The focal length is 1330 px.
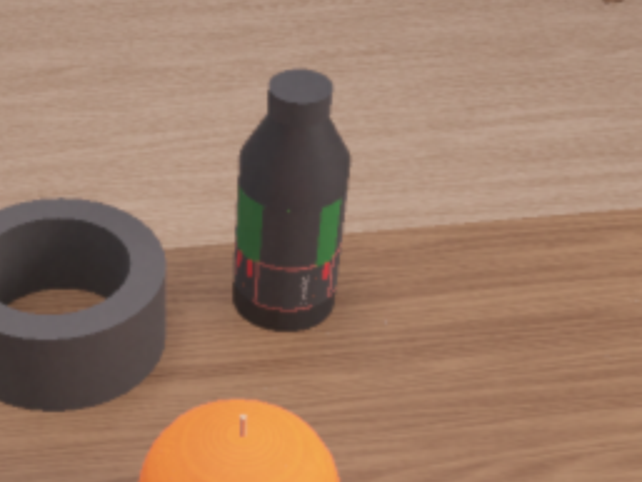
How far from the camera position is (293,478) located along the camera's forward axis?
520 millimetres

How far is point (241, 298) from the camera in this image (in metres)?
0.694

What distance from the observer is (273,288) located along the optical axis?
0.676 metres

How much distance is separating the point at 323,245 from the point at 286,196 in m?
0.039

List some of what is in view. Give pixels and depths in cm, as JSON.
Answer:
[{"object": "bottle", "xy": [291, 208], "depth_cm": 64.5}]

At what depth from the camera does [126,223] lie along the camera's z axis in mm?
678

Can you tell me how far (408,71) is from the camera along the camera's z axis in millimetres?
2257

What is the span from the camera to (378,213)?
1.947 metres

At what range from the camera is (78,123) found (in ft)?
6.830

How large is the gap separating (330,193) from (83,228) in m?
0.131

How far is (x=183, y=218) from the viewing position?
1907mm

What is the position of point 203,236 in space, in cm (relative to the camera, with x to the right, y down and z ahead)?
(-16.4, -0.8, 187.9)

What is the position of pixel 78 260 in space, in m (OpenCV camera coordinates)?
(-0.127, 0.010, 0.695)
